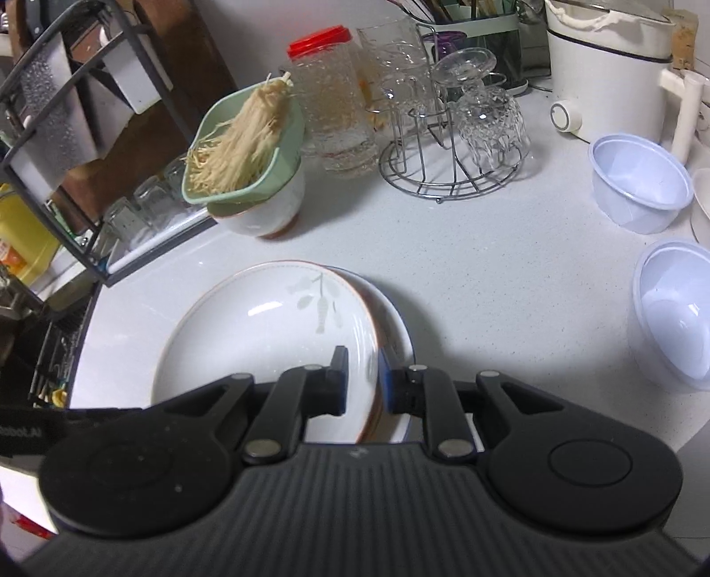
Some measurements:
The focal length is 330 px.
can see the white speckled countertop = yes
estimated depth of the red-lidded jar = 13.0 inches
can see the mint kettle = no
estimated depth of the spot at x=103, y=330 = 14.8 inches
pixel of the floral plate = x=266, y=337
